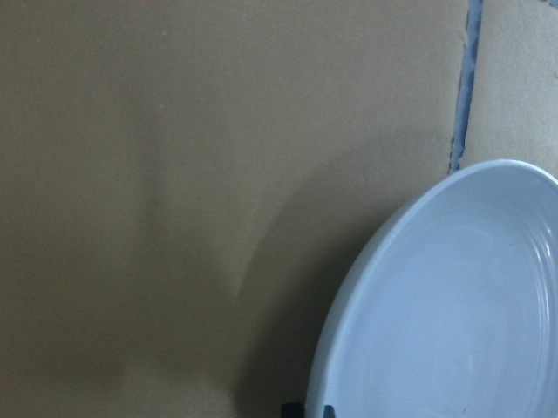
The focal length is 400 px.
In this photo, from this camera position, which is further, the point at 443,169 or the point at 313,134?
the point at 443,169

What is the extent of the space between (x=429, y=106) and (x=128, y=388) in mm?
168

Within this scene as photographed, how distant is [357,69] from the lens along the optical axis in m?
0.165

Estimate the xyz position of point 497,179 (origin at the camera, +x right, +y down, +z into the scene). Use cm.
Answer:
(9.9, -1.4, 18.4)

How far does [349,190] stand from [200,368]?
9.0 cm

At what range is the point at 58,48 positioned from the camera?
116 millimetres

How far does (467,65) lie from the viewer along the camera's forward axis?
7.67 inches

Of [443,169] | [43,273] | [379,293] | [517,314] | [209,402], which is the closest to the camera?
[43,273]

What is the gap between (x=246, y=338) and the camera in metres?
0.153

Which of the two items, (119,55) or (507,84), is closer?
(119,55)

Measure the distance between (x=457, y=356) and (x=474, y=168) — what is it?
0.305 ft

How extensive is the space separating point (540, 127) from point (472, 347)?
12.9 centimetres

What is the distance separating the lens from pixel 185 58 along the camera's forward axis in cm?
13.3

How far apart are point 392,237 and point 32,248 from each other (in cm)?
12.9

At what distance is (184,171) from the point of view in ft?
0.448

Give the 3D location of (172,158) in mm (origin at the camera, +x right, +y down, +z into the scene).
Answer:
(-35, -18, 134)

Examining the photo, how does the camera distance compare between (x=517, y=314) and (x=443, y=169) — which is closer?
(x=443, y=169)

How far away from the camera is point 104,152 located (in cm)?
12.4

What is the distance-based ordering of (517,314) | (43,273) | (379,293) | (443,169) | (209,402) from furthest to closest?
(517,314), (443,169), (379,293), (209,402), (43,273)

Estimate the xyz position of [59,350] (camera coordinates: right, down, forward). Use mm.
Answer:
(-67, 43, 124)

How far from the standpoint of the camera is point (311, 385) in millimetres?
156

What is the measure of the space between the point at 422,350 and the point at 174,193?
0.133 meters

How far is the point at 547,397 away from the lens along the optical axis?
0.744 feet
